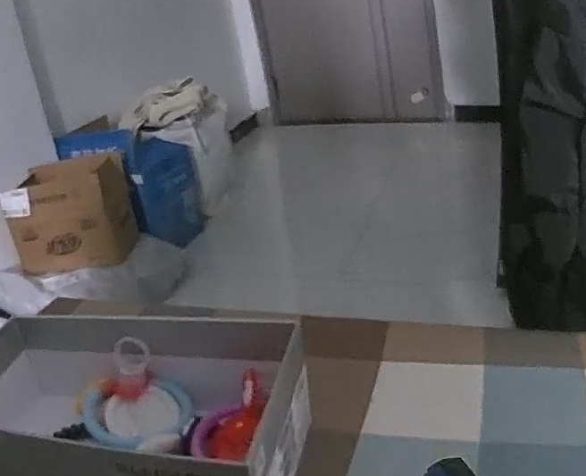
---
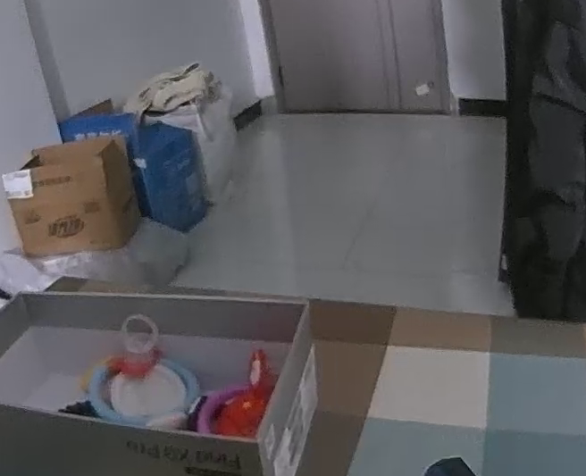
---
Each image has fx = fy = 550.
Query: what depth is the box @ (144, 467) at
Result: 20.2 centimetres
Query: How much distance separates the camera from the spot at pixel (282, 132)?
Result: 237.5 centimetres
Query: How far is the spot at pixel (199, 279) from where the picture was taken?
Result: 129.8 centimetres
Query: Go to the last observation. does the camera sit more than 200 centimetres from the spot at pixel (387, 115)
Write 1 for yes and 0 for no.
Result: 1
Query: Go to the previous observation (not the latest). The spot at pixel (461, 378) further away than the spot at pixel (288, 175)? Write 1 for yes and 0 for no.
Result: 0
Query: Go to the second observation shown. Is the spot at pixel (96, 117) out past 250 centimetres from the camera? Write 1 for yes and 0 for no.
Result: 0
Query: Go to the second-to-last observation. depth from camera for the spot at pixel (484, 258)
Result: 128.5 centimetres
